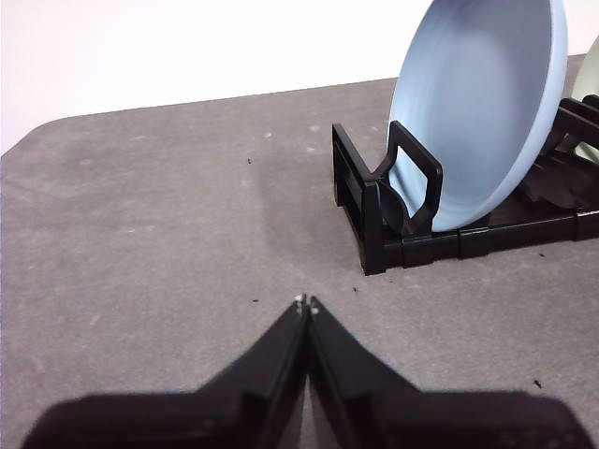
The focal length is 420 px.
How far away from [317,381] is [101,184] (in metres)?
0.462

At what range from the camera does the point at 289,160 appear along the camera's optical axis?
50.4 cm

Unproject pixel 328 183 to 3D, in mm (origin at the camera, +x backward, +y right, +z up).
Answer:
(-450, 23, 44)

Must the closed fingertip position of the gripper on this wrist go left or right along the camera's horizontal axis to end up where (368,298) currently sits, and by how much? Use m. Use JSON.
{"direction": "right", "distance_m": 0.043}

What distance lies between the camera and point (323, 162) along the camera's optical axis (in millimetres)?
492

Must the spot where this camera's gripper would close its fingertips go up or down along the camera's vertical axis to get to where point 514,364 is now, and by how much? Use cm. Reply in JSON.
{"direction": "down", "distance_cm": 5.1}

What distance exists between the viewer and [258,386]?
3.13 inches

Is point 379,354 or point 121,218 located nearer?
point 379,354

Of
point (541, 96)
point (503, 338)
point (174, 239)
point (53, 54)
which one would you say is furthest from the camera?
point (53, 54)

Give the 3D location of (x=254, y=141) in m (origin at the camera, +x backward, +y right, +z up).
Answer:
(-0.560, -0.069, 0.110)

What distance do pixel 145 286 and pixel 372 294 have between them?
17.4cm

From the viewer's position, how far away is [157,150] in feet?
1.837

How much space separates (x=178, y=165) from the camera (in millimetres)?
517

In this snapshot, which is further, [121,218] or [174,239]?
[121,218]

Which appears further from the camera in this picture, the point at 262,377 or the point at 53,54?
the point at 53,54

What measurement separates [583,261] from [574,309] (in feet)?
0.182

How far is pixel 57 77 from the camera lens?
68.3 centimetres

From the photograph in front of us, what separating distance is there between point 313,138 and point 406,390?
49.7 cm

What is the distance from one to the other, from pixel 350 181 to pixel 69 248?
0.257 metres

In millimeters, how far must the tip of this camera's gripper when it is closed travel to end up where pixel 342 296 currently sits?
185

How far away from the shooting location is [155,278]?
0.338 m

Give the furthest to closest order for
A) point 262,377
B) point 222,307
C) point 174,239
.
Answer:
1. point 174,239
2. point 222,307
3. point 262,377

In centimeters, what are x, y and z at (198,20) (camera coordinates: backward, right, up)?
(-67.7, -17.1, 32.5)

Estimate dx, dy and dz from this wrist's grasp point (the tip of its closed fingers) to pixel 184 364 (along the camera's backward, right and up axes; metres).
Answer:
(-0.143, -0.077, -0.057)

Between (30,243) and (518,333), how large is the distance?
411 mm

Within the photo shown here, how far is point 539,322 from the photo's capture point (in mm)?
271

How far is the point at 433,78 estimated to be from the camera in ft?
1.245
